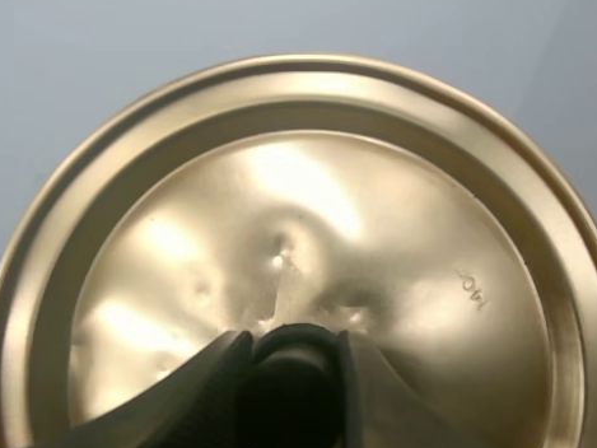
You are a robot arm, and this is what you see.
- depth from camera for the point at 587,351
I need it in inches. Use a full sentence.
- The distance between the lens and the point at 587,351 is 4.9 in.
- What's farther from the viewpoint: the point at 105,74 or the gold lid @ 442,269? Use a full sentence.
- Of the point at 105,74 and the gold lid @ 442,269, the more distant from the viewpoint is the point at 105,74.
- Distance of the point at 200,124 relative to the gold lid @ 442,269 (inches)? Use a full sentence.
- The distance of the gold lid @ 442,269 from the point at 200,124 is about 3.2 in.
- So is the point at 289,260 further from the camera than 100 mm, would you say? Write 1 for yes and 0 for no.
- 1
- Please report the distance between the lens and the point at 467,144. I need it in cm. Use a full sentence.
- From where the picture was taken, the point at 467,144 is about 13.3 cm away.
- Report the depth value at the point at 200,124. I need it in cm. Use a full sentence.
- In camera coordinates, the point at 200,124 has a depth of 14.5 cm.
